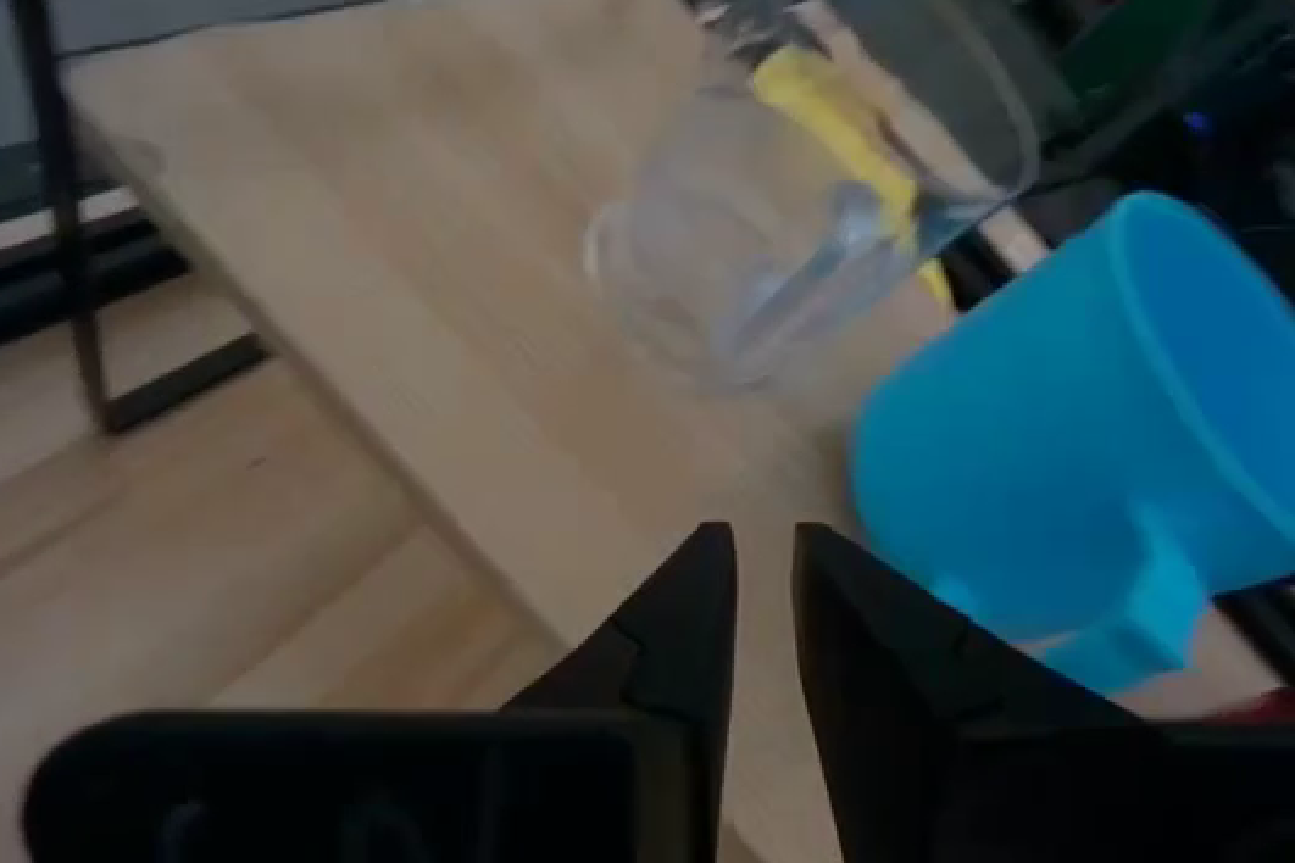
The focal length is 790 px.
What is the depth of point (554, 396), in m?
0.182
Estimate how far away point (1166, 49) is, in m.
2.363
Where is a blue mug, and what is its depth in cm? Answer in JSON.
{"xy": [1110, 425], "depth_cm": 14.8}
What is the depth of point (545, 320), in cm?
19.1
